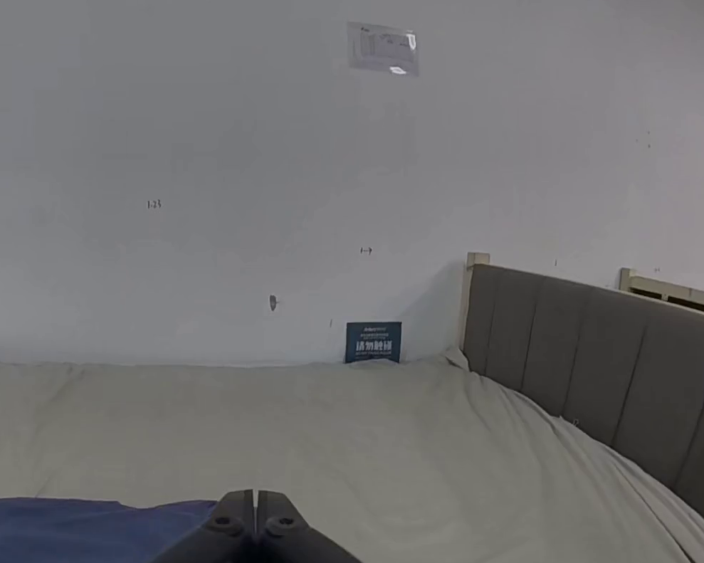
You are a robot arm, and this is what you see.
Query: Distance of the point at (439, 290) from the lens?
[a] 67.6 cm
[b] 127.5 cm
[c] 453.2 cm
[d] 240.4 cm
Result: b
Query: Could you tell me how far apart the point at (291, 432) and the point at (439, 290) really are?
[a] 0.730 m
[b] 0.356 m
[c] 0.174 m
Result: a
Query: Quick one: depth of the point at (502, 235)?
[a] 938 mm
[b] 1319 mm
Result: b
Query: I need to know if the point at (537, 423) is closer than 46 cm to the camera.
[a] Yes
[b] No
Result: b
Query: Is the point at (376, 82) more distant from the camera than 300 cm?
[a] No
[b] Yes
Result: a
